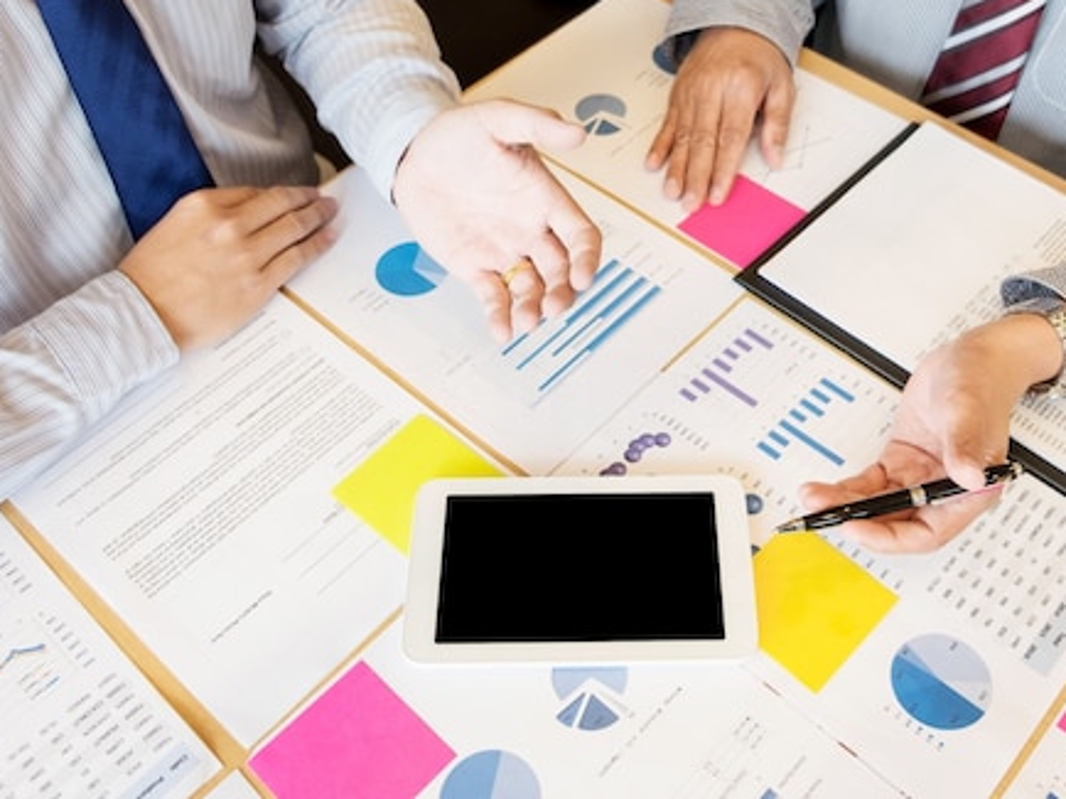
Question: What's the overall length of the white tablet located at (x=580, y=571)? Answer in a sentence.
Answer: The estimate for the length of the white tablet located at (x=580, y=571) is 17.7cm.

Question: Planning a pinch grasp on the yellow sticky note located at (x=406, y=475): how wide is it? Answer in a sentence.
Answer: Side to side, the width of the yellow sticky note located at (x=406, y=475) is about 7.2cm.

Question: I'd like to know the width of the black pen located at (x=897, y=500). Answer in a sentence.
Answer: The physical width of the black pen located at (x=897, y=500) comes out to 1.1cm.

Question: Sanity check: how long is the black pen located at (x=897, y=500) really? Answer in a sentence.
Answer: At full length, the black pen located at (x=897, y=500) measures close to 13.5cm.

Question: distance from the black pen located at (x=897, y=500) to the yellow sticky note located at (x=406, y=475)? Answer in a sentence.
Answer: Taking depth into account, the black pen located at (x=897, y=500) and the yellow sticky note located at (x=406, y=475) are 27.0cm apart.

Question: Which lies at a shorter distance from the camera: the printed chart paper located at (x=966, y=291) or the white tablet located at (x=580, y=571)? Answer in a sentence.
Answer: When the printed chart paper located at (x=966, y=291) and the white tablet located at (x=580, y=571) are compared by distance to the camera, the closer is the white tablet.

